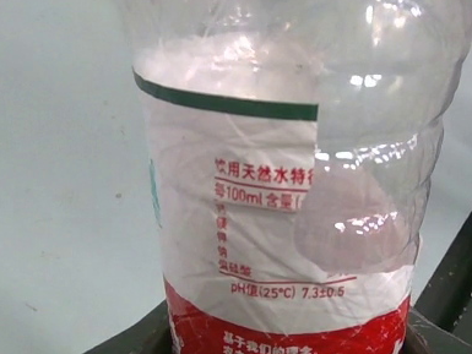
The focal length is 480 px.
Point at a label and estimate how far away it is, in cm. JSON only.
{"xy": [286, 347], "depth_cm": 8.3}
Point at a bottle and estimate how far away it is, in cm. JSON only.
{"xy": [297, 66], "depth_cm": 6.4}
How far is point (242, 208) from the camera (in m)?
0.073
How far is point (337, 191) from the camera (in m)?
0.072
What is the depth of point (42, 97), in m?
0.394
